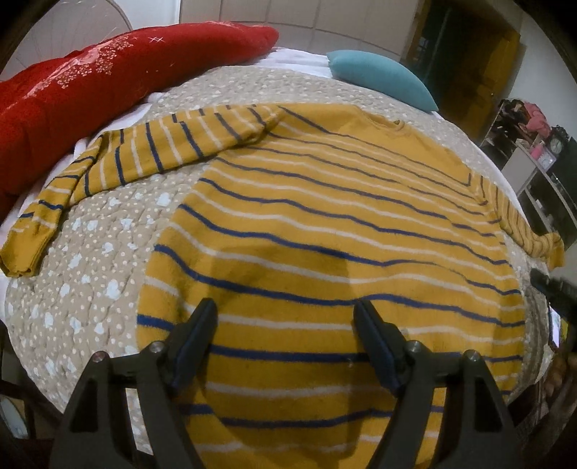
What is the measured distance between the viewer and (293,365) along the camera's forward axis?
11.0 cm

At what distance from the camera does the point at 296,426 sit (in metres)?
0.09

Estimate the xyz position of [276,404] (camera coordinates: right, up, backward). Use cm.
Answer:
(-0.5, -8.9, -9.7)

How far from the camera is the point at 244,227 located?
171 mm

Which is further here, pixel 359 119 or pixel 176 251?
pixel 359 119

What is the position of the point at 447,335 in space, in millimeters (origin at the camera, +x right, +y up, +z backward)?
(126, -73, -128)

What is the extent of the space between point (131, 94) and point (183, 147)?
10.86 inches

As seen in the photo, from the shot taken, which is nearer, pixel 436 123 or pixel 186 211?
pixel 186 211

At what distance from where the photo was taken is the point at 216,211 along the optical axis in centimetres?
17.4

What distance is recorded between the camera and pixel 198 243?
150 millimetres

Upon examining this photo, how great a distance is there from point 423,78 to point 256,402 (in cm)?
313.3

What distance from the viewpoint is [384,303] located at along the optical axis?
0.14m

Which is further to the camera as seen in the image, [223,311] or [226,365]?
[223,311]

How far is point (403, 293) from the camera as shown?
14.4cm

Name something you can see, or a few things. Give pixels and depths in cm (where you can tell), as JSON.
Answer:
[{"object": "beige dotted bedspread", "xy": [90, 271]}, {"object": "red patterned pillow", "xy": [108, 79]}, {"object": "mustard sweater", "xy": [325, 217], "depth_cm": 19.2}, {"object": "teal cushion", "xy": [382, 76], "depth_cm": 58.9}]

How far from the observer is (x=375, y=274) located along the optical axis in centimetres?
16.1

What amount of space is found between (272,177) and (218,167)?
56mm

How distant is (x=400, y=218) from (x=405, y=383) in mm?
185
